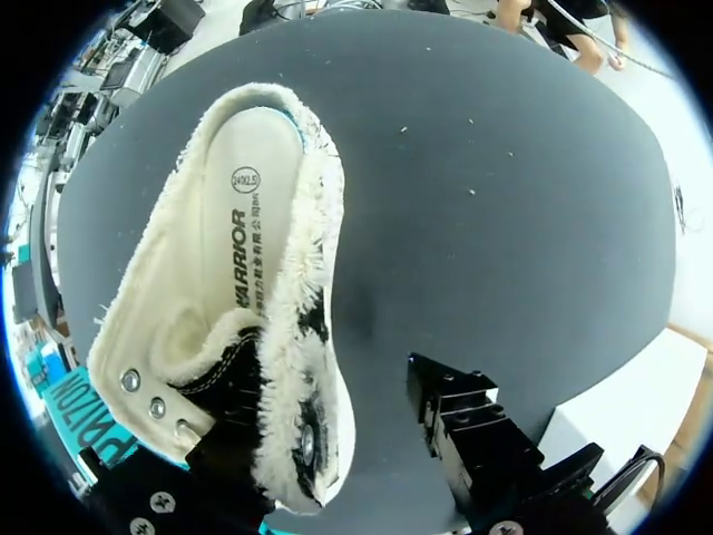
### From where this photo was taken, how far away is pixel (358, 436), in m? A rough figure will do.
roughly 0.15 metres

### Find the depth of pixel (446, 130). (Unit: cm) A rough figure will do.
roughly 11 centimetres

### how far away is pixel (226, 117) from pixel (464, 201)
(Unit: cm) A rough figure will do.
roughly 13 centimetres

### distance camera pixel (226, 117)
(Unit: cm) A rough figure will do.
roughly 7 centimetres

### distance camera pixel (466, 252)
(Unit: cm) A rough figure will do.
roughly 12 centimetres

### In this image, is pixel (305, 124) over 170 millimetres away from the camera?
no

